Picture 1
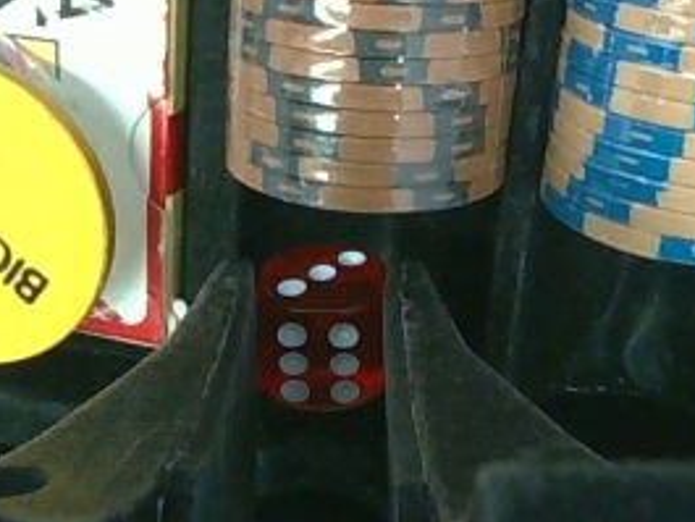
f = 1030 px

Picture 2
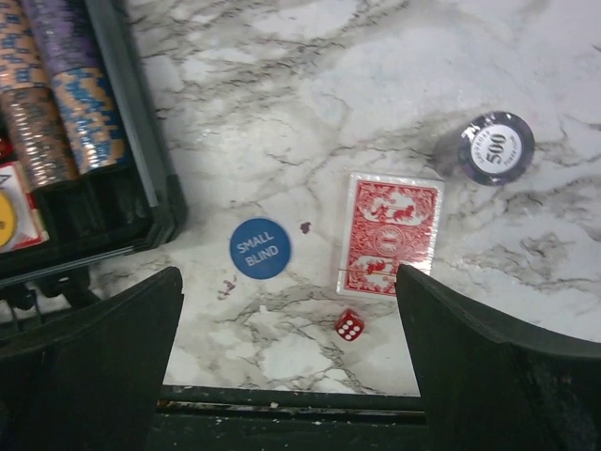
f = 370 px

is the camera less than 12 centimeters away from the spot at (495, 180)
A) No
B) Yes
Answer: A
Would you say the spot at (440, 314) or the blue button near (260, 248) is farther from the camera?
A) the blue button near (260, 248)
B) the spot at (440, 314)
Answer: A
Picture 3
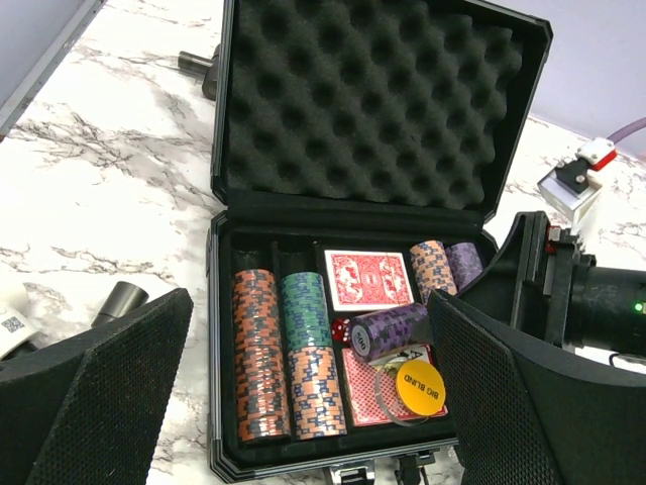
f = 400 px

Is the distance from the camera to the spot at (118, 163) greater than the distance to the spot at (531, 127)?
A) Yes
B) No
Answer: B
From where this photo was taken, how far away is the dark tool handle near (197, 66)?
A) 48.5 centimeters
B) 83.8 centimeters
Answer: A
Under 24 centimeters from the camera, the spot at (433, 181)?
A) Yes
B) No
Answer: B
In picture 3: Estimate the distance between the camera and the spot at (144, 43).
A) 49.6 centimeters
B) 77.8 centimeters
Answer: A
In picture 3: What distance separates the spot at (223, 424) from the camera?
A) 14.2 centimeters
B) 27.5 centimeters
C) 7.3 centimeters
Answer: B
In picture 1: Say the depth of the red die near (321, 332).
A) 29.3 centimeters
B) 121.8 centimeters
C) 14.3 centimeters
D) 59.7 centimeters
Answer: C
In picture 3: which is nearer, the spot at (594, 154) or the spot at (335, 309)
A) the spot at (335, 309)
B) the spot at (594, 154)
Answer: B
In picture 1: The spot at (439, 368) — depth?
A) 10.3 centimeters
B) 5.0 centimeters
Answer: A
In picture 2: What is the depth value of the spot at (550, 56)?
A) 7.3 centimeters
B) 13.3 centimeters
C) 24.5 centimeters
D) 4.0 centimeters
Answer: C
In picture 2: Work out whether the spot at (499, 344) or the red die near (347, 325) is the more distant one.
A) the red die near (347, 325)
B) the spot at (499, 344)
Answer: A
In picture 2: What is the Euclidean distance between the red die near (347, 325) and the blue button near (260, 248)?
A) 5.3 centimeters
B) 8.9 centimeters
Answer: B
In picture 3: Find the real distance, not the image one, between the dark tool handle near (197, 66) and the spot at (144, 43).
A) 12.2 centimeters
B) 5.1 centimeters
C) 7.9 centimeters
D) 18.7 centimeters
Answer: C
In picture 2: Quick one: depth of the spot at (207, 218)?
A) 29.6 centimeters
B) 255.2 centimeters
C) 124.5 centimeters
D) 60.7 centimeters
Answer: A
